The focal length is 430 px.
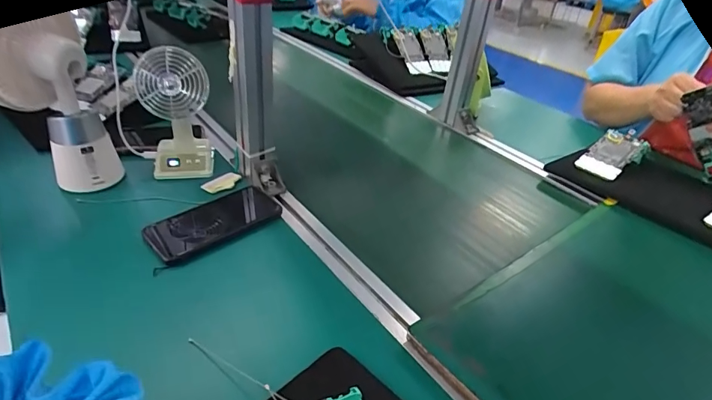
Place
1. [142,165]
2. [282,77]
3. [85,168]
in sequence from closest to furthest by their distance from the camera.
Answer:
1. [85,168]
2. [142,165]
3. [282,77]

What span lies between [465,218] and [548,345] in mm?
528

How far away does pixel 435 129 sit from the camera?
93.3 centimetres

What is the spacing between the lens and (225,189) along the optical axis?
613mm

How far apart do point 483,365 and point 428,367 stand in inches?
2.04

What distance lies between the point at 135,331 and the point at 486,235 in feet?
2.573

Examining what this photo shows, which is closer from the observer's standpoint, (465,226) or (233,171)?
(233,171)

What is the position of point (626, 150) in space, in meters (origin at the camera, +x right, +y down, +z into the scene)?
(0.484, -0.089, 0.764)

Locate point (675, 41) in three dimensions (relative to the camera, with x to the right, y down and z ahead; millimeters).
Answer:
(654, -324, 875)

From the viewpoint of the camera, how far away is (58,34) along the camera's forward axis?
0.491 metres

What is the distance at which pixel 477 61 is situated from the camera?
83.9cm

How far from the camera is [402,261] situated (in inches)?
45.29

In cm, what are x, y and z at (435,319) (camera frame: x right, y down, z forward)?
(8.0, 12.1, 43.3)

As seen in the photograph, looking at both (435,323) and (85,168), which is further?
(85,168)

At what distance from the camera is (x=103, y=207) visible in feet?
1.853

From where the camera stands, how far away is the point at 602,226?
23.16 inches

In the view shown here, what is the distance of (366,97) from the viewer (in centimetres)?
105.1

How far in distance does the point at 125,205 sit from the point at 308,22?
0.993 metres

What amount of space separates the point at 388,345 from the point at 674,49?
2.895ft

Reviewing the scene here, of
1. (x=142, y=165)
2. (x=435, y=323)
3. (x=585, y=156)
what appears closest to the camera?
(x=435, y=323)

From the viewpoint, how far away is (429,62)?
1103mm

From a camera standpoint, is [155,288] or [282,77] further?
[282,77]

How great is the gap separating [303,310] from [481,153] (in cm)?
52.7
